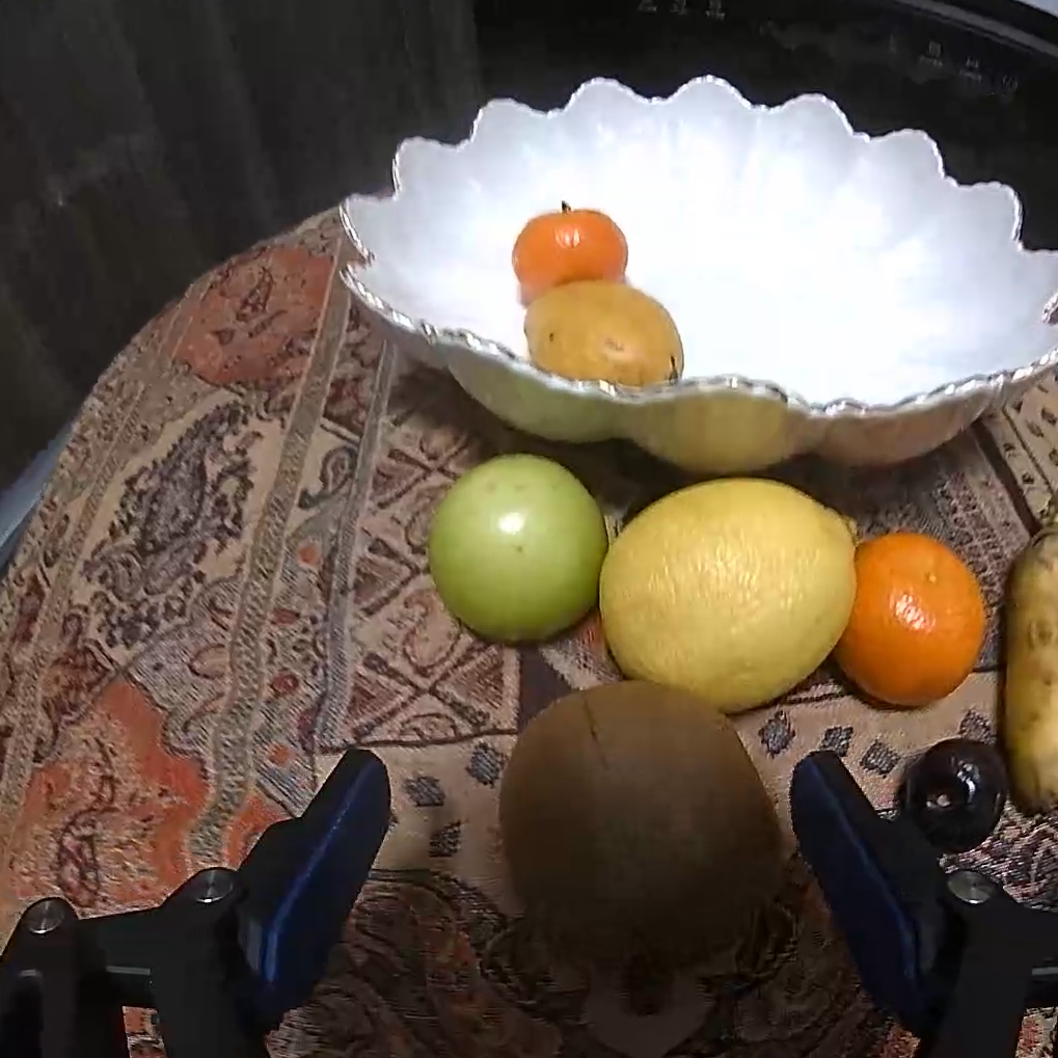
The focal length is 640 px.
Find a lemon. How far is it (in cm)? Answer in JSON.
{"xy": [731, 580], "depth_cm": 13.1}
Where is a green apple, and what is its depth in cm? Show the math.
Position in the image: (518, 538)
Edges: (499, 641), (534, 456)
Size in pixels = √((534 − 499)² + (641 − 456)²) = 188 px
Real size ≈ 4.8 cm
Distance = focal length × real size ÷ size in pixels = 640 × 4.8 ÷ 188 = 16.3 cm
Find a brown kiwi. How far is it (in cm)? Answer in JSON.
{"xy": [639, 815], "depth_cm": 10.6}
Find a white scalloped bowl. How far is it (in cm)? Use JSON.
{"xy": [858, 303], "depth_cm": 24.6}
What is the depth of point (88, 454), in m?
0.237
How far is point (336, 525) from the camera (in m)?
0.200
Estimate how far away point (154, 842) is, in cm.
14.3
